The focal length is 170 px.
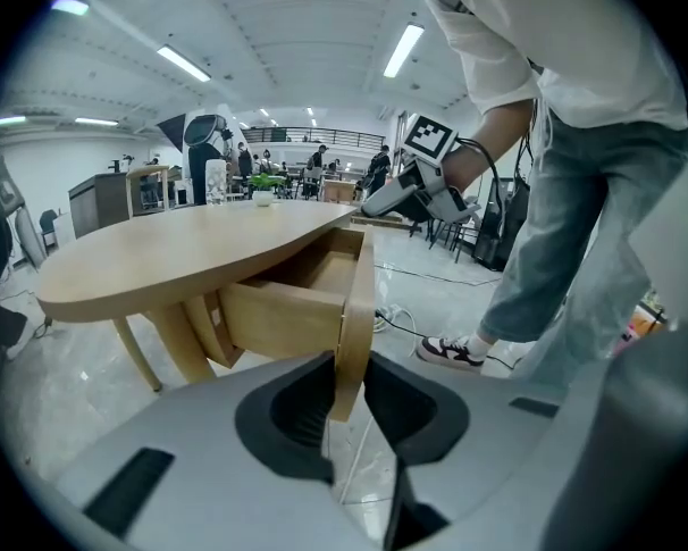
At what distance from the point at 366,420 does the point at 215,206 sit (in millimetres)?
760

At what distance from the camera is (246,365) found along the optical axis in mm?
490

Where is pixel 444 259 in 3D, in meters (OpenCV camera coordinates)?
(1.137, -0.173, 1.758)

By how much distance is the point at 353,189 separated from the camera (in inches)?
123.26

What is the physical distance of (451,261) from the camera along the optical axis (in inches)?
67.88

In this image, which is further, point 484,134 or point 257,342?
point 484,134

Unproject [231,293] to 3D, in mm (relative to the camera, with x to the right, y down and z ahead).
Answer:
(-91, 15, 124)

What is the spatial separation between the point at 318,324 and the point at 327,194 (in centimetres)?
349.1

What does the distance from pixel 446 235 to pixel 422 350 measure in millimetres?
2415

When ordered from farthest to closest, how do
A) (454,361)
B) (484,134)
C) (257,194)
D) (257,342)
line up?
(454,361)
(257,194)
(484,134)
(257,342)

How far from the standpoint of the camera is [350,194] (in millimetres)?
3182

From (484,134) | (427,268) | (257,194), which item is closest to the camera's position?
(484,134)

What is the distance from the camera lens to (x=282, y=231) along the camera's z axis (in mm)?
190

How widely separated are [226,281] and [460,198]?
1.035 feet

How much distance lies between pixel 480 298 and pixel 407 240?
153.5cm

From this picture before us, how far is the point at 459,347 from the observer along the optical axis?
1.649 feet

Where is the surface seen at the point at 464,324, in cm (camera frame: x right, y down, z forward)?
(63.2, 26.3, 77.0)

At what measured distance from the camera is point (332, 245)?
42.0cm

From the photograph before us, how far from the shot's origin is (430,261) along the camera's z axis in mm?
1634

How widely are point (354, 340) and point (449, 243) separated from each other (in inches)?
120.93

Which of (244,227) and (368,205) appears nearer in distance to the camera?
(244,227)

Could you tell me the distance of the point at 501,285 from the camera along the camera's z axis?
0.39m

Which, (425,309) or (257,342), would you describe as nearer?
(257,342)
